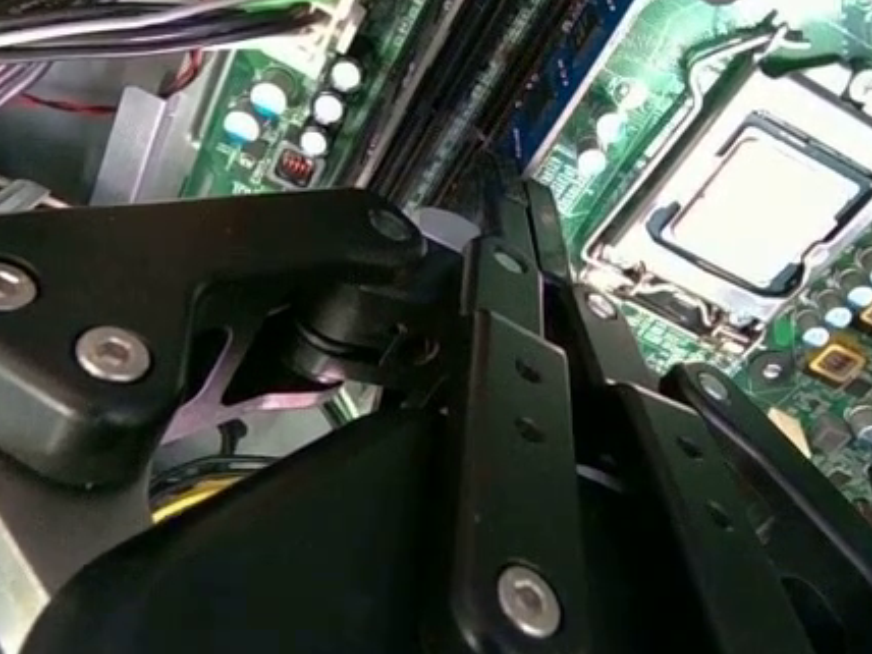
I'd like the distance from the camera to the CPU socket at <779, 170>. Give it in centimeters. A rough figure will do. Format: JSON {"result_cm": 17}
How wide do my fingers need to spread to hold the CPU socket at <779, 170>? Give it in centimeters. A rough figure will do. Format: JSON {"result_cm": 7}
